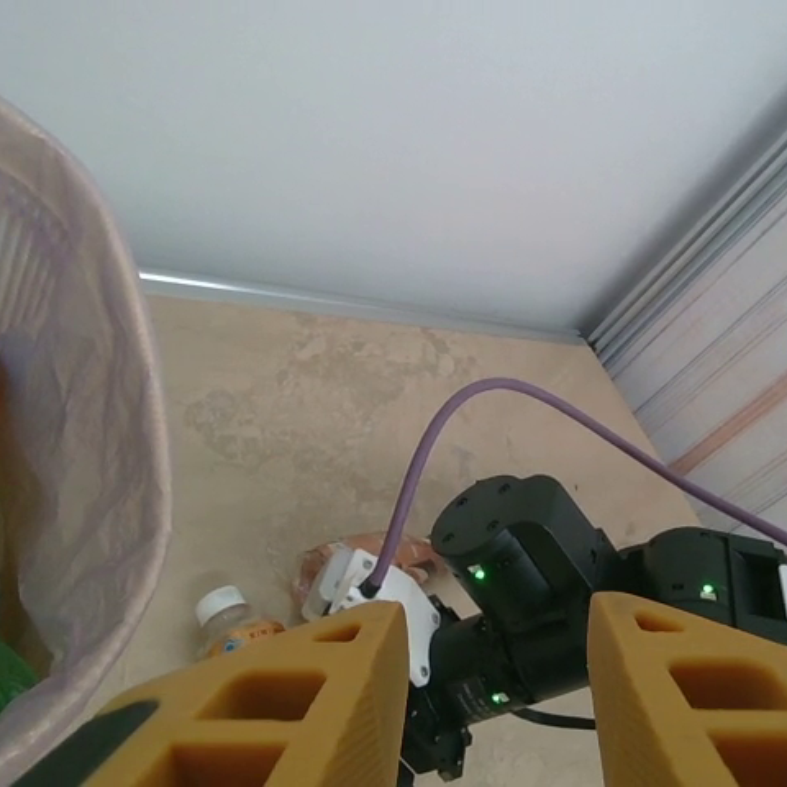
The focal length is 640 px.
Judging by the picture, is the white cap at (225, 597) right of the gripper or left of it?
left
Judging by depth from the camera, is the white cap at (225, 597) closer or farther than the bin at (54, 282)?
farther
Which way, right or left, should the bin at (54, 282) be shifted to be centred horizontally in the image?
right
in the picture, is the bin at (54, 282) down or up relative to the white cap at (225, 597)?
up
